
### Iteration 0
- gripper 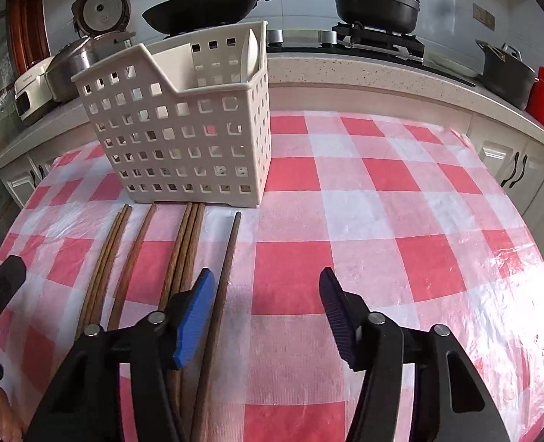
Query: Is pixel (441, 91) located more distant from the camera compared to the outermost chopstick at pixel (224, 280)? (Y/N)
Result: Y.
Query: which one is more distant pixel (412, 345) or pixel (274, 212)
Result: Pixel (274, 212).
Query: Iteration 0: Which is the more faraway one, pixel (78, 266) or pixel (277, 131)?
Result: Pixel (277, 131).
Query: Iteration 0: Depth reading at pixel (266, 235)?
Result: Roughly 0.18 m.

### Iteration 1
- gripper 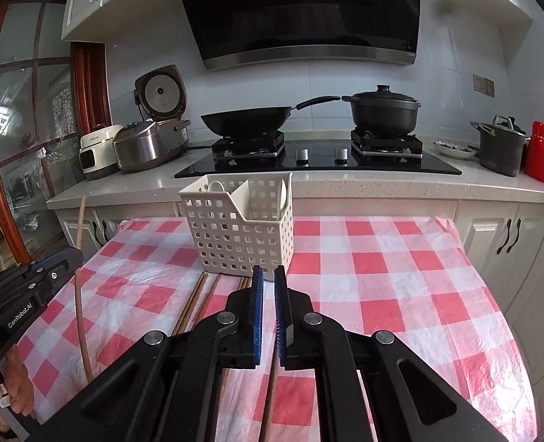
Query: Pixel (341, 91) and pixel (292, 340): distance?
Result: Roughly 1.06 m.

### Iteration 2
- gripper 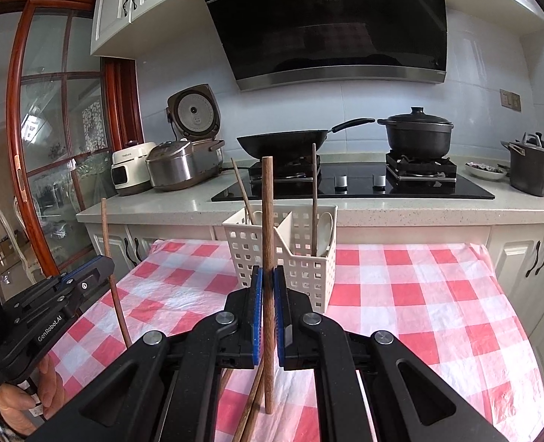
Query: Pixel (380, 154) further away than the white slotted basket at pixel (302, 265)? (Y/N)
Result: Y.
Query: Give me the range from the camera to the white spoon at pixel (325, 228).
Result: Roughly 0.34 m.
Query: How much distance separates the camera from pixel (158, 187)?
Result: Roughly 0.85 m.
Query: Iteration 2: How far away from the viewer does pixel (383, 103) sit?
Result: Roughly 0.84 m.
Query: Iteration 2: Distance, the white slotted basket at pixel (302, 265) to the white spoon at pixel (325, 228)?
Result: Roughly 0.08 m.
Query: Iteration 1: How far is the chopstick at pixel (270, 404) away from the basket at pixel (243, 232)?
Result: Roughly 0.22 m.
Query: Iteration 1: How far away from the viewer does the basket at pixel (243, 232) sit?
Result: Roughly 0.31 m.
